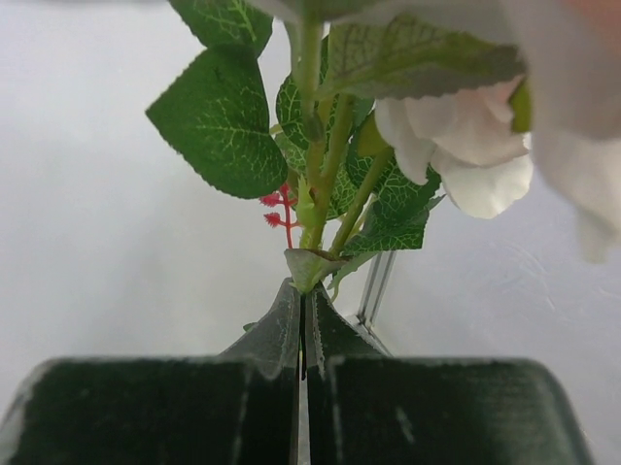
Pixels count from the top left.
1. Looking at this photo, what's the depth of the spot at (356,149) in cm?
11
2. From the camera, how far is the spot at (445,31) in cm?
7
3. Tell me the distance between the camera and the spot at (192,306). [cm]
56
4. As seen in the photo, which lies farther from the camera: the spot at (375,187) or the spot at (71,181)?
spot at (71,181)
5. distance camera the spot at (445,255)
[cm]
59
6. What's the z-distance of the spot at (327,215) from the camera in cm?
12
